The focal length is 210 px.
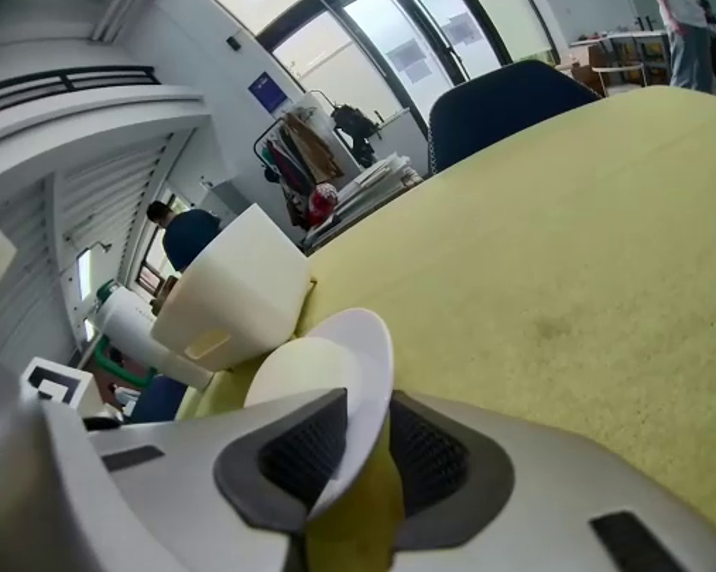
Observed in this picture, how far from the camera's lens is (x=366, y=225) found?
32.7cm

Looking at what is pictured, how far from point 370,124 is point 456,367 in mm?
2575

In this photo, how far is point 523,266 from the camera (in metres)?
0.120

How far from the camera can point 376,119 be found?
238.2 cm

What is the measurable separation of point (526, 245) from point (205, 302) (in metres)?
0.258

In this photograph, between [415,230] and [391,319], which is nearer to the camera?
[391,319]

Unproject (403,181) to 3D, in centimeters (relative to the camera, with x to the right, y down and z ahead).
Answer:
(37.4, -88.1, 167.3)

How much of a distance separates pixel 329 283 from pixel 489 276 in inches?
7.44

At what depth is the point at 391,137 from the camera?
209.6 centimetres

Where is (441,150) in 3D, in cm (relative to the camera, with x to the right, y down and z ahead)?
(14.3, -23.7, 32.2)

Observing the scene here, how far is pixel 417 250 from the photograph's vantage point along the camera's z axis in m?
0.205

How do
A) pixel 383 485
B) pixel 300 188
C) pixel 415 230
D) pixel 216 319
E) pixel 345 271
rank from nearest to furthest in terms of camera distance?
1. pixel 383 485
2. pixel 216 319
3. pixel 415 230
4. pixel 345 271
5. pixel 300 188

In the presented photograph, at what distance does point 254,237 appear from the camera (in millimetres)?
207

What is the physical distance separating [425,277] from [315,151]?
2.356 metres

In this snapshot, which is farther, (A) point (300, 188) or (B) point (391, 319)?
(A) point (300, 188)

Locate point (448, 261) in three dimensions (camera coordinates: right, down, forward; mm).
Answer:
(75, -20, 168)

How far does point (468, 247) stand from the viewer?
16.4 centimetres

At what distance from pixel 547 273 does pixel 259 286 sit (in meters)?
0.224

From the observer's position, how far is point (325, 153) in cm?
200.3

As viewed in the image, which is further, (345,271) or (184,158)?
(184,158)

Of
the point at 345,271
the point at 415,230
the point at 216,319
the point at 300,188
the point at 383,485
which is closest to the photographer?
the point at 383,485

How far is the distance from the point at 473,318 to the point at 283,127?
8.873ft

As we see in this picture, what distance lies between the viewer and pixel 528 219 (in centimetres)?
14.0
